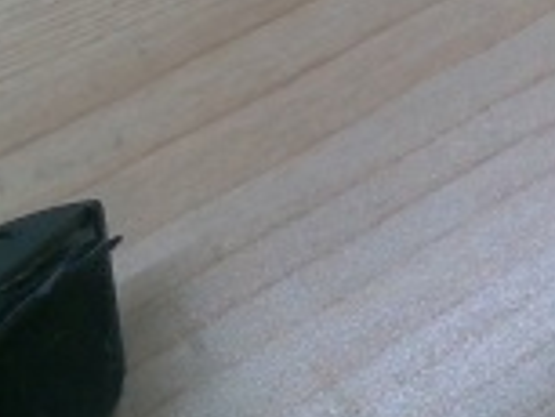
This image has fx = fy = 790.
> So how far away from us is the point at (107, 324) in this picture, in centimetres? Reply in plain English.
In camera coordinates, the point at (107, 324) has a depth of 8.7 centimetres.
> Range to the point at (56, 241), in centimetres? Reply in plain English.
From the lens, the point at (56, 241) is about 8.0 centimetres away.
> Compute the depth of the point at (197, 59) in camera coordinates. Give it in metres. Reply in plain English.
From where the picture was taken, the point at (197, 59) is about 0.123 metres away.
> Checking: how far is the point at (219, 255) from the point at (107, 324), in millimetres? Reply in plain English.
The vector from the point at (219, 255) to the point at (107, 324) has a length of 24 millimetres.
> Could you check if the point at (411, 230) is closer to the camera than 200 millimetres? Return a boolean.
True
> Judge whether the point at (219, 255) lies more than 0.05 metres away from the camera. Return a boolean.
True
